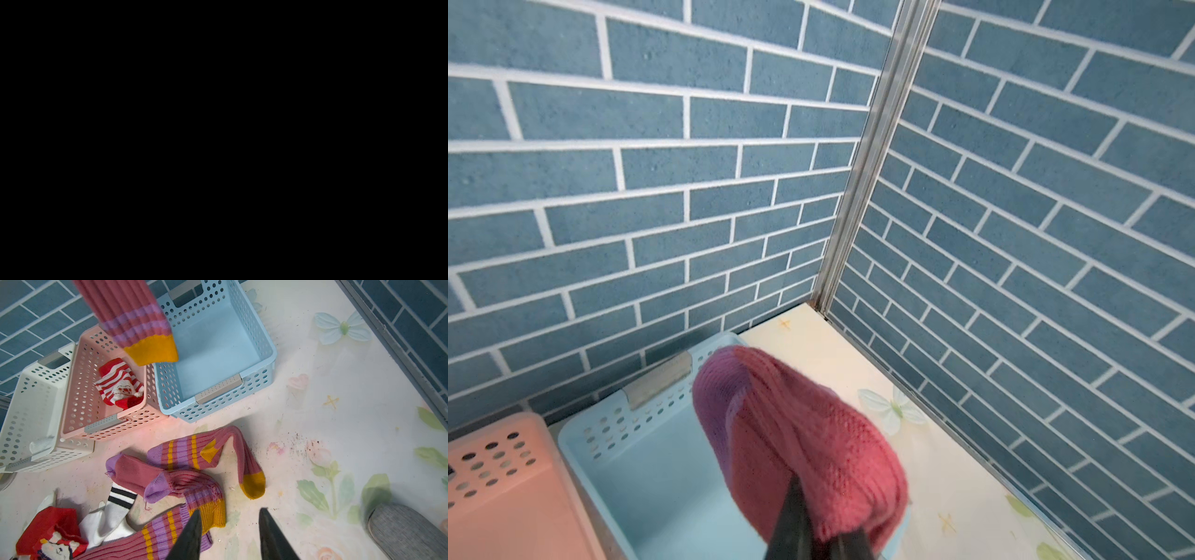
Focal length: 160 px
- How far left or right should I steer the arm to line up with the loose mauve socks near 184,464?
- About 8.5 centimetres left.
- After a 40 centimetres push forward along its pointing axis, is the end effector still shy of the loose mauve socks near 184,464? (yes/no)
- no
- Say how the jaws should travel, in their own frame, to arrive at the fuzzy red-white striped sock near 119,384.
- I'd say 24.7 centimetres left, 0.5 centimetres up and 29.5 centimetres forward.
